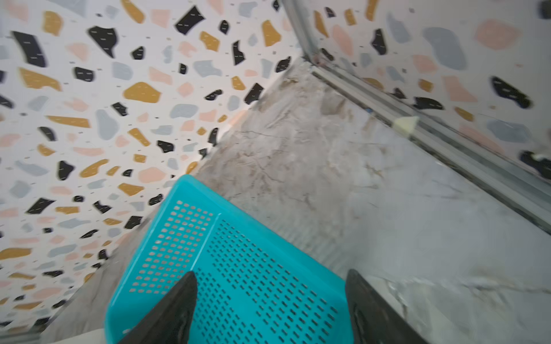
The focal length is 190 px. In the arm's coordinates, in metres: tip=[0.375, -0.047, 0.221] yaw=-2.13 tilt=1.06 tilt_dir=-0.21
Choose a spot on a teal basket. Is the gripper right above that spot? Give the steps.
Teal basket: at (270, 296)
Where the gripper would land: (334, 279)
Error right in the image ~ -0.122 m
Error up in the image ~ -0.020 m
Image right, in the arm's axes = (cos(yaw), sin(yaw)) = (cos(-2.13), sin(-2.13)) = (-0.531, -0.848)
Image up, in the arm's axes = (-sin(yaw), cos(yaw)) = (0.848, -0.531)
Move = error right * image right + error up * image up = -0.122 * (-0.531, -0.848) + (-0.020) * (0.848, -0.531) = (0.048, 0.114) m
Target = tip + move = (0.375, -0.047) + (0.048, 0.114) = (0.423, 0.067) m
Distance to move = sqrt(0.048**2 + 0.114**2) = 0.124 m
Lined up (within 0.02 m)? 0.124 >= 0.02, so no
